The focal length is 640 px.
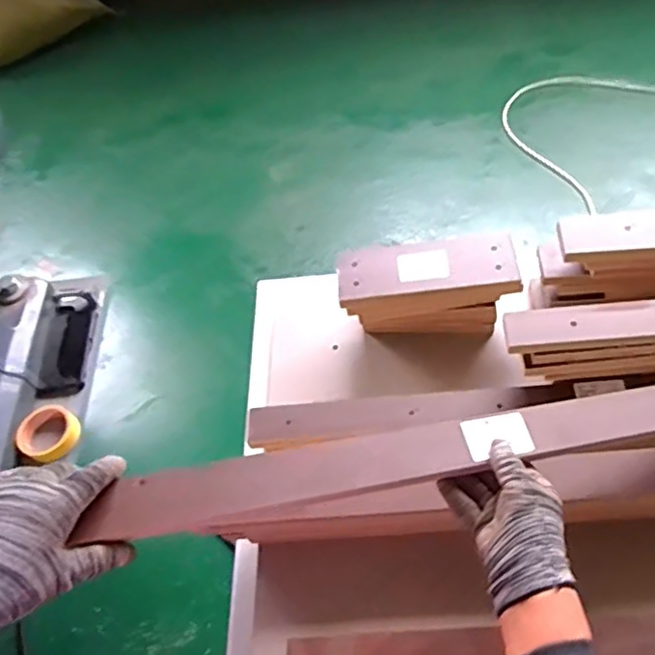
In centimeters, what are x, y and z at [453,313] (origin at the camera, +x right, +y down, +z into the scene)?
(17.1, -1.8, 85.7)

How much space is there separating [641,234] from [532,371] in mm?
220

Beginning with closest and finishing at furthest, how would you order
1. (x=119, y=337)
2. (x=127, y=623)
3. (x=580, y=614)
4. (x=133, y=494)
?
(x=580, y=614)
(x=133, y=494)
(x=127, y=623)
(x=119, y=337)

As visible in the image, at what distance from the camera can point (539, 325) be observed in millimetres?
733

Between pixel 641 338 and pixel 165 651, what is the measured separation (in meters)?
1.278

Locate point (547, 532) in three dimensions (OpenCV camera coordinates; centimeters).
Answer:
(17.4, 16.2, 48.0)

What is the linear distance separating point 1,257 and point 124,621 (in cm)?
126.7

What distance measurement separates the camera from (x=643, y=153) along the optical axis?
221.5 centimetres

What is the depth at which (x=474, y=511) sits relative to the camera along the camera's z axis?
553 mm

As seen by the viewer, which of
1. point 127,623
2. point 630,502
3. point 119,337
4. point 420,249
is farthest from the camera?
point 119,337

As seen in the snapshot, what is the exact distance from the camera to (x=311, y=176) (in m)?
2.286

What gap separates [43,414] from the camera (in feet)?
3.695

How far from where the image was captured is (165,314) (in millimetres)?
1998

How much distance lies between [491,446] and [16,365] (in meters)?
0.900

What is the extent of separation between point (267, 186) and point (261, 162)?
0.373 feet

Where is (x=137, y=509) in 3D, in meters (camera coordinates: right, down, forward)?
(-0.149, 0.145, 0.520)

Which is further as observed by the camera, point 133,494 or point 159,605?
point 159,605

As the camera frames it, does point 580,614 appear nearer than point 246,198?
Yes

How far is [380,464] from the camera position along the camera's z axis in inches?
21.89

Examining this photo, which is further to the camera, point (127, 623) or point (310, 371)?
point (127, 623)

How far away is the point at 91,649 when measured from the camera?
1489 millimetres

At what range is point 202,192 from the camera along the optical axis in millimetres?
2314

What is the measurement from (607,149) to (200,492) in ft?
7.150
